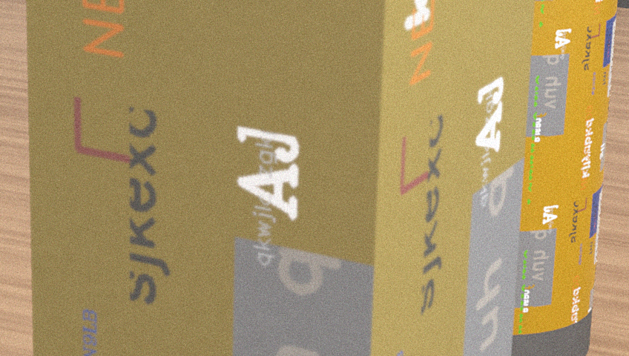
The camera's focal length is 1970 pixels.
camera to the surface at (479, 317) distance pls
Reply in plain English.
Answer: 39.2 cm or so.
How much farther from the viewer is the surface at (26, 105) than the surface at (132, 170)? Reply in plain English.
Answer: About 50.0 cm.
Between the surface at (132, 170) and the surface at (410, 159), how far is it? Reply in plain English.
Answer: They're about 5.1 cm apart.
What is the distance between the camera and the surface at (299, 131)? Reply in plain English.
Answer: The camera is 33.9 cm from the surface at (299, 131).
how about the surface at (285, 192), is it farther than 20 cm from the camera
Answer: yes
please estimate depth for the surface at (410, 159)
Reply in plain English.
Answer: About 34.6 cm.
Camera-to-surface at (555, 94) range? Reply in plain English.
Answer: Depth: 57.5 cm.
